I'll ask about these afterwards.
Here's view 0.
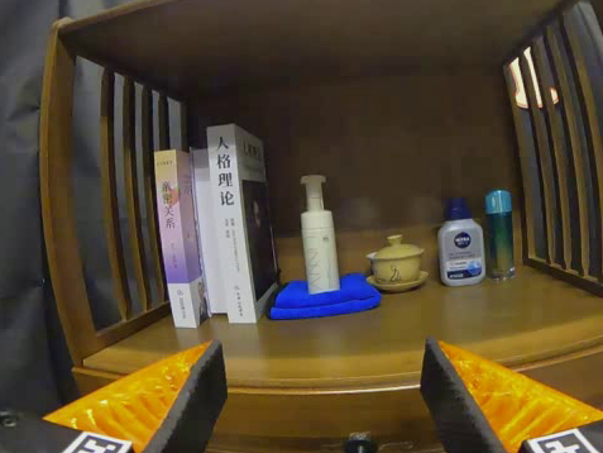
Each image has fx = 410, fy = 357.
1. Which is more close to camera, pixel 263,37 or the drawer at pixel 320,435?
The drawer at pixel 320,435.
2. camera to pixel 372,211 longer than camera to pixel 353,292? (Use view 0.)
Yes.
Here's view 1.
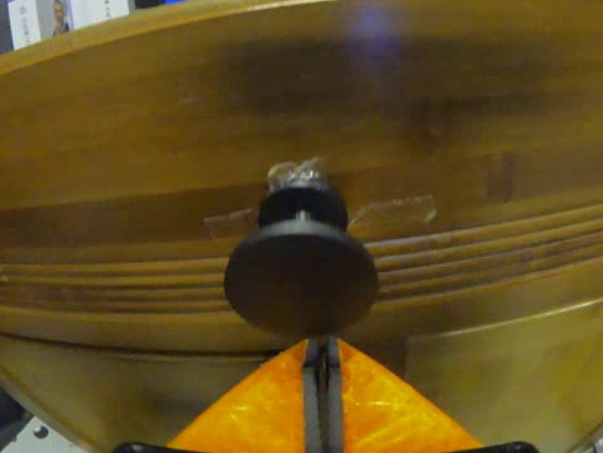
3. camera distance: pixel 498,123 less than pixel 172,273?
Yes.
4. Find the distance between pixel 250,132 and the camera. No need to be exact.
12 centimetres.
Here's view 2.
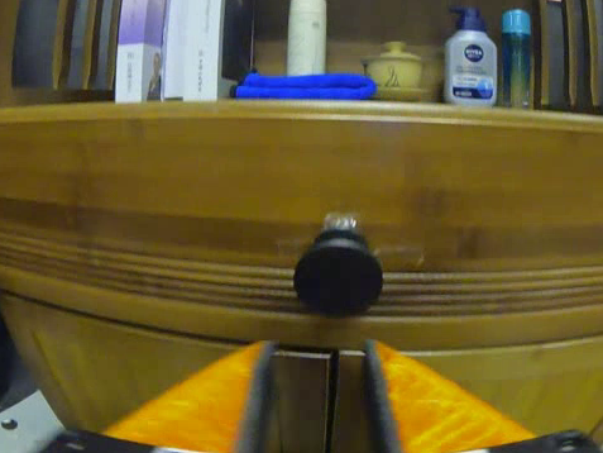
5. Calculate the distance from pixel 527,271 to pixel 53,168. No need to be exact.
28 centimetres.
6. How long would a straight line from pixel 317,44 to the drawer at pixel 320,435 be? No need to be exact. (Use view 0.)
48 centimetres.
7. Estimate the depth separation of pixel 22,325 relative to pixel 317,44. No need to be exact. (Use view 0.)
28 centimetres.
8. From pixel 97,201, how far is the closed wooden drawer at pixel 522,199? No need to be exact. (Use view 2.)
23 centimetres.
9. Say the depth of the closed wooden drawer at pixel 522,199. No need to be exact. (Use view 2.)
19 centimetres.
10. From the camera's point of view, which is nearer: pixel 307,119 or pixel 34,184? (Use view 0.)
Pixel 307,119.
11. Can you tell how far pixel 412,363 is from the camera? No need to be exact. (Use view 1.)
17 centimetres.
